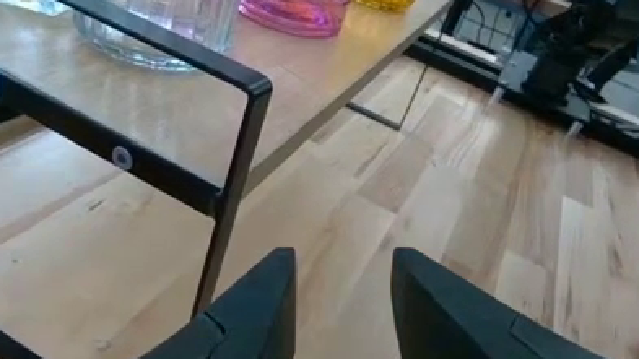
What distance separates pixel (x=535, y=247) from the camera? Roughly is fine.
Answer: ~44 centimeters.
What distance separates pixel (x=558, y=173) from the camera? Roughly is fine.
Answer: ~58 centimeters.
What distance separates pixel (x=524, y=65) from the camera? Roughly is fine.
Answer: ~74 centimeters.
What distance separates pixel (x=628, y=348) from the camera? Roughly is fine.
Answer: ~37 centimeters.
